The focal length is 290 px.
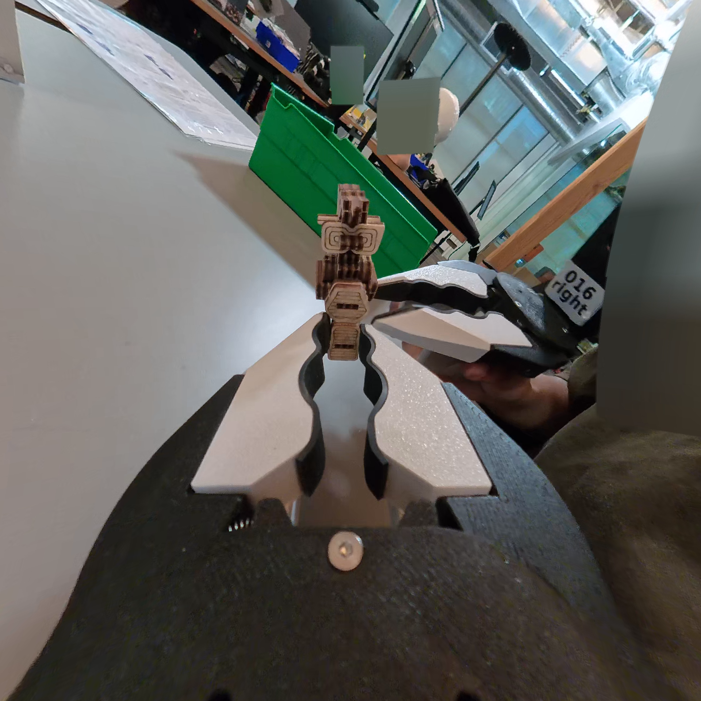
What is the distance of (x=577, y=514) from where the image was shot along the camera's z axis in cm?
19.9

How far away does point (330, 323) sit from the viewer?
0.439ft

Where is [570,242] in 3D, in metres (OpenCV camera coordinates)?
(3.584, -1.755, 4.800)

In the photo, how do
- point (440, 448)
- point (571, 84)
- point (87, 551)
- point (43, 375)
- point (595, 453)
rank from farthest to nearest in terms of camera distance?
1. point (571, 84)
2. point (595, 453)
3. point (43, 375)
4. point (87, 551)
5. point (440, 448)

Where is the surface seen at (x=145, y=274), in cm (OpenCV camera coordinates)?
(-13.4, -5.0, 19.3)

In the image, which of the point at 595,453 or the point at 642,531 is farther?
the point at 595,453

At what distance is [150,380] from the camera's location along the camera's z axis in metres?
0.154

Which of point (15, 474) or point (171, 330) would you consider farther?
point (171, 330)

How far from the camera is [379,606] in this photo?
0.044 meters

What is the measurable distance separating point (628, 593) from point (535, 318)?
0.153m

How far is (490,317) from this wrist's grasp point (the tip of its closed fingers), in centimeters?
8.8

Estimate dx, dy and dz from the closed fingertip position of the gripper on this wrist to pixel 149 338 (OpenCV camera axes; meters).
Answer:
(-0.115, 0.008, 0.015)

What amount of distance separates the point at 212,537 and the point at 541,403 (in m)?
0.300

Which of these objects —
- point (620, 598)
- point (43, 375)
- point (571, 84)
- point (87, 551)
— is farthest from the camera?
point (571, 84)

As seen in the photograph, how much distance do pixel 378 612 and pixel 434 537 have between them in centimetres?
1.5

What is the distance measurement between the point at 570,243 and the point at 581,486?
6012mm

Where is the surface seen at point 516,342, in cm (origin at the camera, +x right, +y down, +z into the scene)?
(9.7, -0.5, 17.1)

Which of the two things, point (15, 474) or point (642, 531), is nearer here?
point (15, 474)

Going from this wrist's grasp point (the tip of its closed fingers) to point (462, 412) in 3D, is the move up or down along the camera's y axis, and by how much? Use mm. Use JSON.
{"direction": "down", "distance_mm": 32}

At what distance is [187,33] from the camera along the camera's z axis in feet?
6.133

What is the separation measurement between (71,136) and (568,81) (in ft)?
19.081

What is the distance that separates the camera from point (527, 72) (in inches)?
168.37

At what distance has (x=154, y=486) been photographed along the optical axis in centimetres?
6.4

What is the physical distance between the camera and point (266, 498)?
2.50 inches

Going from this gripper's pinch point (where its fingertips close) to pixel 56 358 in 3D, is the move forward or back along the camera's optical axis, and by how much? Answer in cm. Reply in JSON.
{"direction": "back", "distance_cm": 2.0}

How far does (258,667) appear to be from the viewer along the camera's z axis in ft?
0.127

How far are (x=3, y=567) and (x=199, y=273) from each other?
18.6cm
